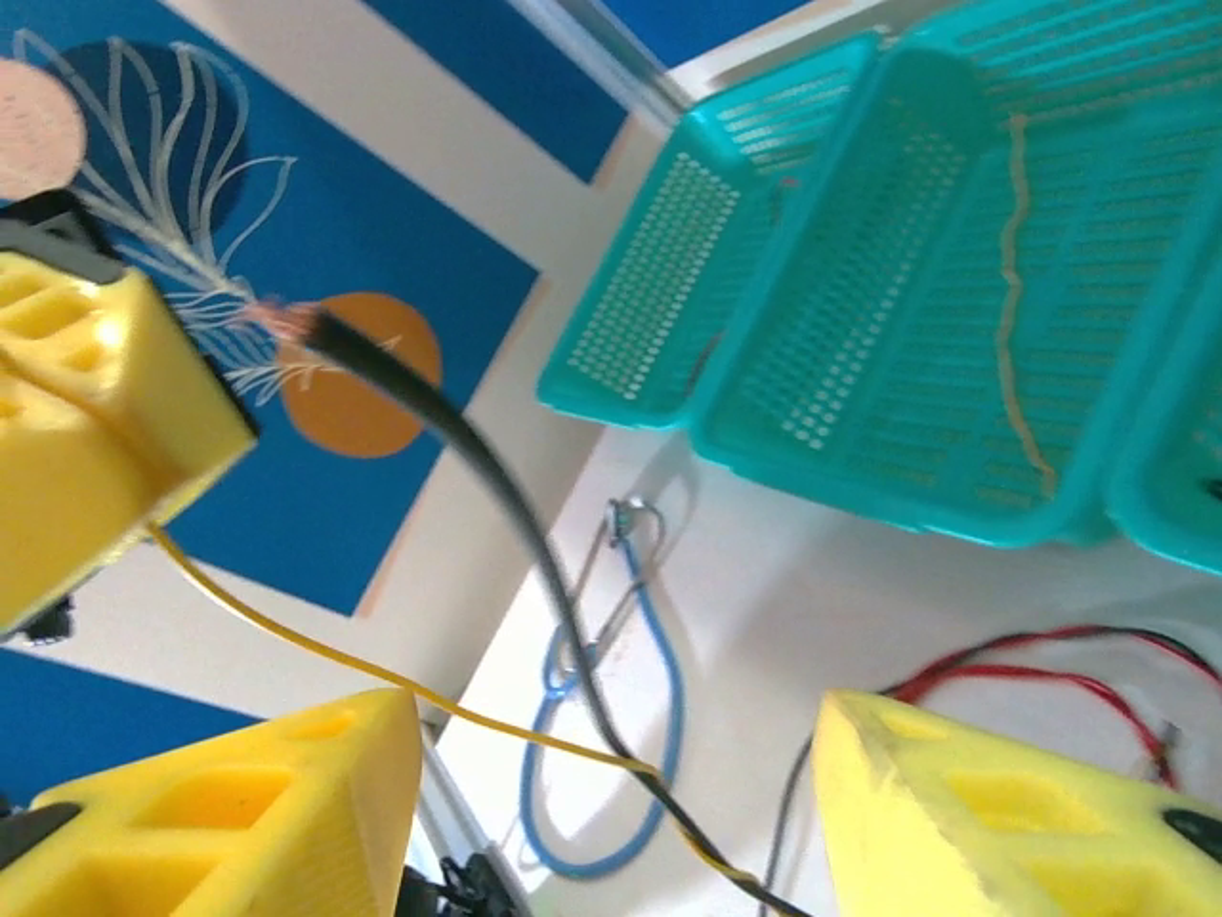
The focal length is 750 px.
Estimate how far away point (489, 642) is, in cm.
85.0
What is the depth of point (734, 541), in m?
0.580
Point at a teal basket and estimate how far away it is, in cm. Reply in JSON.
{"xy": [625, 363], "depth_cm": 76.0}
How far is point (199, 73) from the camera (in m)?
0.630
